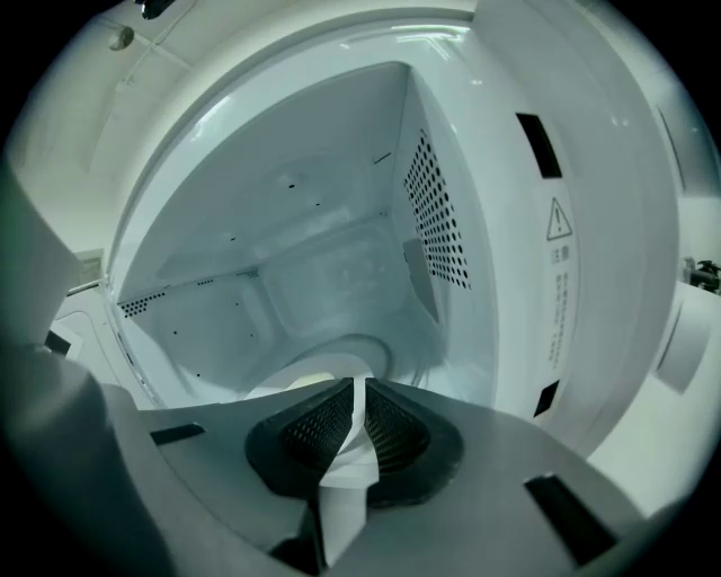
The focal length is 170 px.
Camera distance of pixel (349, 209)?
=> 8.6 inches
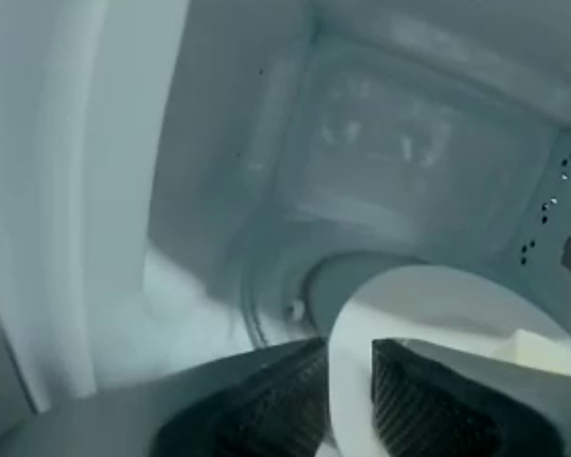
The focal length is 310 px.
Camera distance of the white plate @ (446, 299)?
=> 5.5 inches
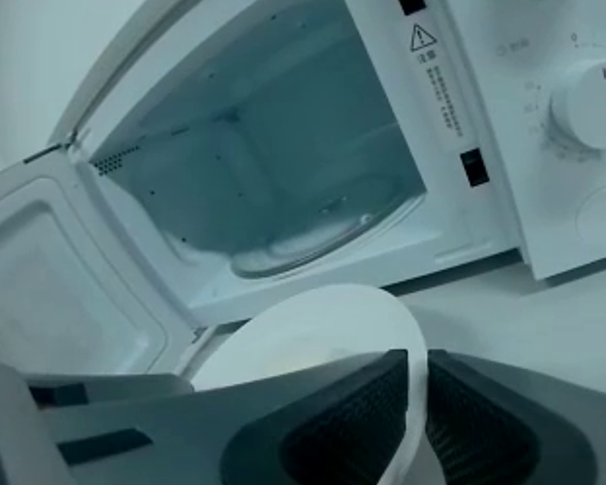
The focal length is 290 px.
Camera distance of the plate @ (313, 330)?
=> 6.8 inches
